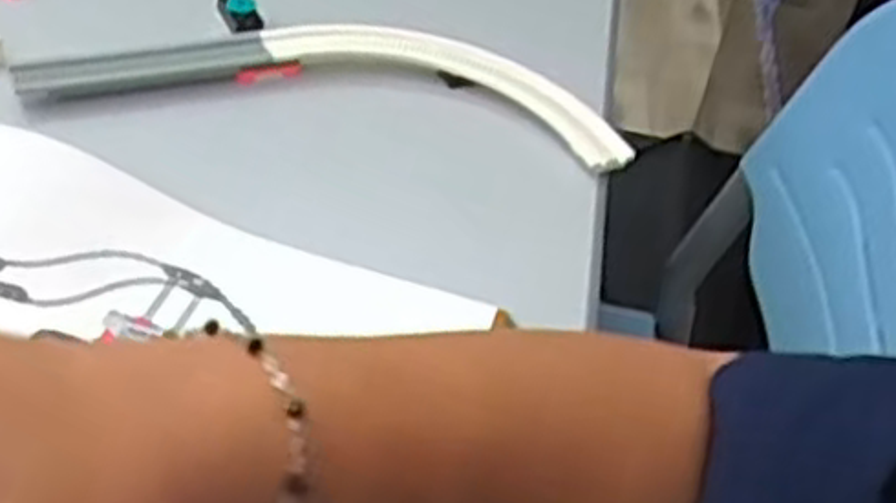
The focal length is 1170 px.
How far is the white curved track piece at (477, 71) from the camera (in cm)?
58.1
